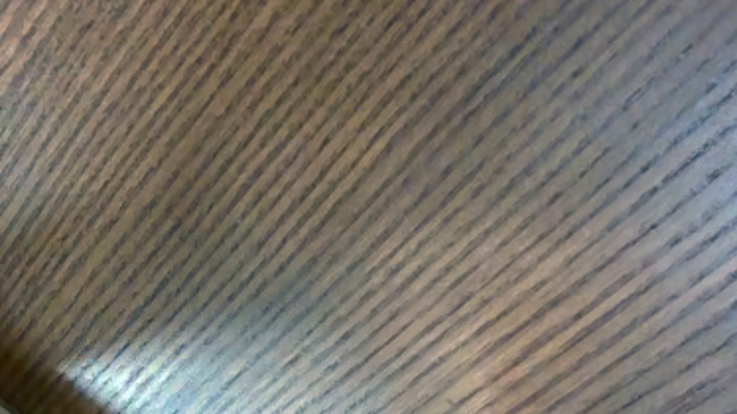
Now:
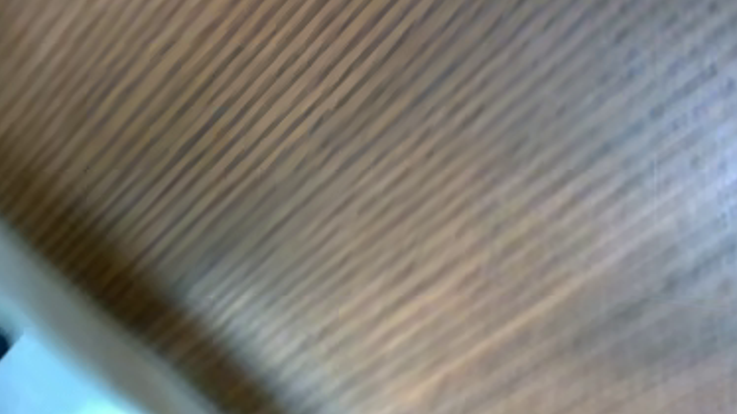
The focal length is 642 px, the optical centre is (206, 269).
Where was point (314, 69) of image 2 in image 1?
[251, 237]
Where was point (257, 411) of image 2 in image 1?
out of view
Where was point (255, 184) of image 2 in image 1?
[206, 341]
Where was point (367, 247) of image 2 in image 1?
[321, 395]
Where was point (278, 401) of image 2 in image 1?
out of view
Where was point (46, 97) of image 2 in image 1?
[5, 269]
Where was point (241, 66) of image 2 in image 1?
[182, 236]
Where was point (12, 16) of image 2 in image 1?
out of view
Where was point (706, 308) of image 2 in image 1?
out of view
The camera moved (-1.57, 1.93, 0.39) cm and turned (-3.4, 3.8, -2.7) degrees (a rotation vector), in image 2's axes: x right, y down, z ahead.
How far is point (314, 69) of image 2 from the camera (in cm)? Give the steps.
In image 1: (251, 237)
Lens distortion: small
Without the rotation = (251, 237) rotated by (3.4, -3.8, 2.7) degrees = (211, 200)
Shift in y = 200 − 69 = 131 px
Pixels from centre = 200 − 269 = -69 px
Depth = (focal length × move down − pixels from centre × move ahead) ÷ shift = (642 × 1.93 − (-69) × 0.39) ÷ 131 = (1239.06 − (-26.91)) ÷ 131 = 1265.97 ÷ 131 = 9.7 cm
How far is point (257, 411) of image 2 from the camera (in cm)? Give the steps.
In image 1: out of view, so can't triangulate
Estimated depth ≈ 12.2 cm
